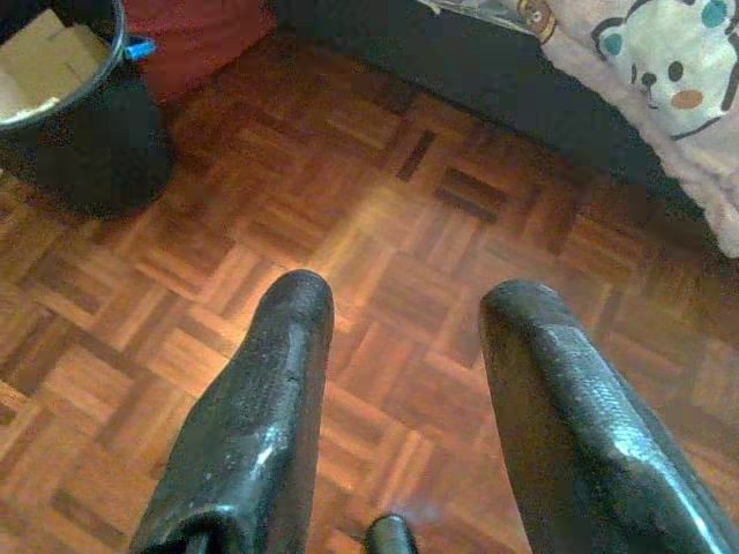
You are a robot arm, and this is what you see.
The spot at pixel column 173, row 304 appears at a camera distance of 30.4 inches.
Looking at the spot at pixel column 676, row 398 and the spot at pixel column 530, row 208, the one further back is the spot at pixel column 530, row 208.
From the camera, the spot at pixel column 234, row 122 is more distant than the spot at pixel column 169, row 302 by 5.1 inches.
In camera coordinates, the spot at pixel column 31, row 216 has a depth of 32.9 inches.
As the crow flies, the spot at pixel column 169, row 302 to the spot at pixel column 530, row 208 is 25.8 inches.
